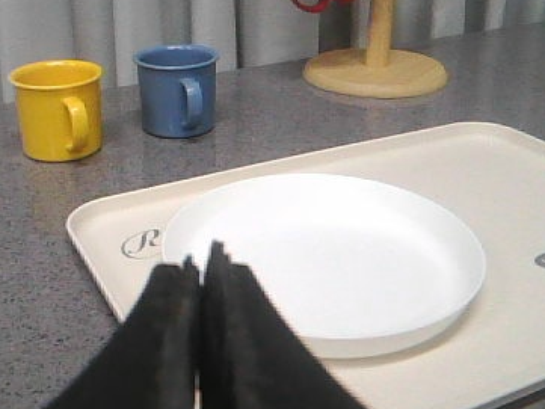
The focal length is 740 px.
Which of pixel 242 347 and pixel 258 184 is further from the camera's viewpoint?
pixel 258 184

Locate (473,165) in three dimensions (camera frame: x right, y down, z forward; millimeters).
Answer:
(158, -32, 603)

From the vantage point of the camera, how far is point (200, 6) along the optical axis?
81.3 centimetres

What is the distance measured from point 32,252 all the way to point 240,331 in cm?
40.4

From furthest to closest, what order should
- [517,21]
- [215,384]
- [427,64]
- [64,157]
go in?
[517,21] → [427,64] → [64,157] → [215,384]

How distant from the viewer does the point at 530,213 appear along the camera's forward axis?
20.81 inches

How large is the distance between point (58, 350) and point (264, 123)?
1.191 ft

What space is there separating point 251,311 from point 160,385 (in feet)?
0.080

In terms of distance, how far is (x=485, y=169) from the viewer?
594 mm

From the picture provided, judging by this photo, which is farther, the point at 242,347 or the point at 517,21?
the point at 517,21

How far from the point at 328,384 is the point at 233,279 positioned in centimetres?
3.1

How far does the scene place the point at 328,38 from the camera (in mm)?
917

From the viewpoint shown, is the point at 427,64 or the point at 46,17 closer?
the point at 46,17

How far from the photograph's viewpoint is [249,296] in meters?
0.108

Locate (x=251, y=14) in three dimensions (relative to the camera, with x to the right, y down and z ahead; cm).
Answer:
(-2.4, -22.2, 85.1)

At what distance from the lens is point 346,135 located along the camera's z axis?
66.8 cm

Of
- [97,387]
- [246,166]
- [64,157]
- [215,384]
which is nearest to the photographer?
[97,387]

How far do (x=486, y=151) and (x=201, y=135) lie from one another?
24.3cm

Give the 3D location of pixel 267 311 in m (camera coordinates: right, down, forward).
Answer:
(-0.001, 0.015, 0.104)

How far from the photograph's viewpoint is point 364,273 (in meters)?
0.450

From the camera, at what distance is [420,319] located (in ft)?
1.341

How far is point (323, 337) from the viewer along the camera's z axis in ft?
1.226

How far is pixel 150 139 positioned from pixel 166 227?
0.687ft
